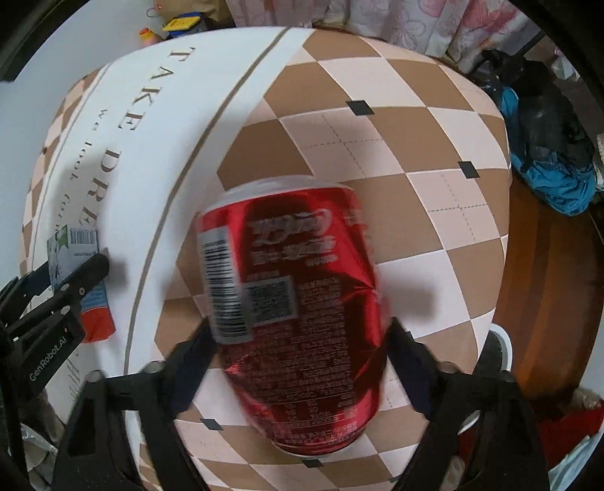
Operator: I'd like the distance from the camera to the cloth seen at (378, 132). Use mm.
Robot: approximately 126mm
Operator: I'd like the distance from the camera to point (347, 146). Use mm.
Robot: approximately 128mm
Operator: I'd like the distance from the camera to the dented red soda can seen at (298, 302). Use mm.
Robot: approximately 75mm
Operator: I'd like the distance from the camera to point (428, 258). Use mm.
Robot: approximately 126mm
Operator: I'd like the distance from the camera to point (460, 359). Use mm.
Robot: approximately 125mm
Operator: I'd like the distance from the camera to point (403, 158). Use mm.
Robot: approximately 126mm
